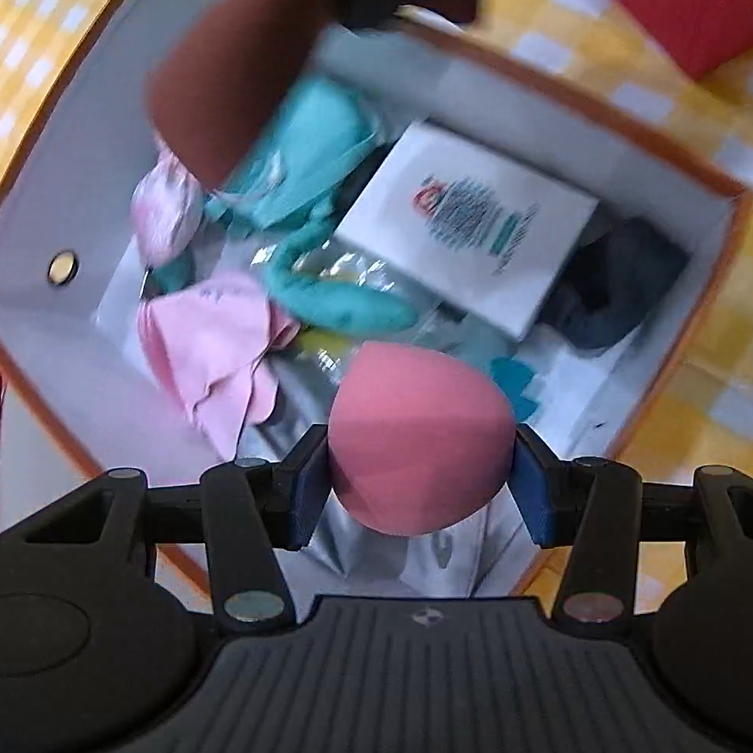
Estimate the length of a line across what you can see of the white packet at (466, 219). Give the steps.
Actual size ~ 6.2 cm
Opposite edges: (428, 289), (503, 155)
Apparent size = sqrt((503 - 428)**2 + (289 - 155)**2) = 154 px
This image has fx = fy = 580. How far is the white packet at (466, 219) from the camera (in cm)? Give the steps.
Depth = focal length * actual size / apparent size = 580 * 6.2 / 154 = 23.4 cm
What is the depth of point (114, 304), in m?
0.324
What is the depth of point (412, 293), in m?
0.238
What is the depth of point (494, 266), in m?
0.223
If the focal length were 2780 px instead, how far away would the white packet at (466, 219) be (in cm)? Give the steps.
Depth = focal length * actual size / apparent size = 2780 * 6.2 / 154 = 111.9 cm
